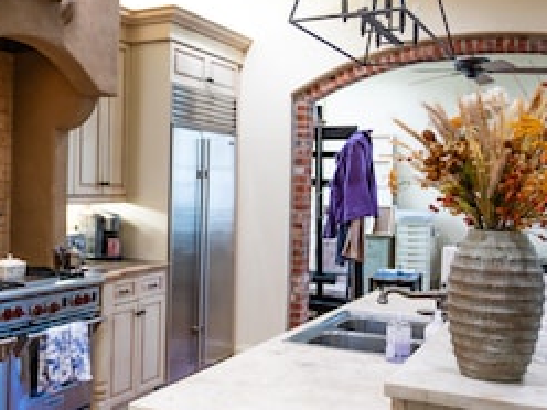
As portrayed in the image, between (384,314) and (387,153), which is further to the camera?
(387,153)

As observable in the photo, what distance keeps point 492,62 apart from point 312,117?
4.34ft

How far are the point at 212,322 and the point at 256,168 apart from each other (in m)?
1.26

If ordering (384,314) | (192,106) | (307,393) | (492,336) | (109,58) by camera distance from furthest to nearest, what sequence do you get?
1. (192,106)
2. (109,58)
3. (384,314)
4. (307,393)
5. (492,336)

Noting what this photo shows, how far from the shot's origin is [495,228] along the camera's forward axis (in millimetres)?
1685

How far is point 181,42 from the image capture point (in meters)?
4.80

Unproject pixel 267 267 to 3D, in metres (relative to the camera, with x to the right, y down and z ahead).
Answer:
(-0.07, 0.48, 5.64)

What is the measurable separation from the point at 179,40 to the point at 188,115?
51 cm

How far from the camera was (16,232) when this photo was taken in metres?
4.02

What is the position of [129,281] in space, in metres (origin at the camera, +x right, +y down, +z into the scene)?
(-0.86, 0.45, 4.15)

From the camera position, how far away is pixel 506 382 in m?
1.62

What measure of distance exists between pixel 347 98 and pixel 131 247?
630 cm

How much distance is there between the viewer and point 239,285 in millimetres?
5699

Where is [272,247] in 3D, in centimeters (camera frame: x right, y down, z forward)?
(-4, 33, 564)

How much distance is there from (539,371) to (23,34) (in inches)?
103

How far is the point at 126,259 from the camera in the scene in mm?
4648

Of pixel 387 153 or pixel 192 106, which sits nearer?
pixel 192 106

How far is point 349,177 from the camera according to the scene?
227 inches

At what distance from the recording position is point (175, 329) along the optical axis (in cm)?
471

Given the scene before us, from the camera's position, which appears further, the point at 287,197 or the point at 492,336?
the point at 287,197

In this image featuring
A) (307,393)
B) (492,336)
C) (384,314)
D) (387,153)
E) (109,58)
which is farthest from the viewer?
(387,153)

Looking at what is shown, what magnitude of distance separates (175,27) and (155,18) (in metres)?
0.15

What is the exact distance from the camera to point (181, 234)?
477cm
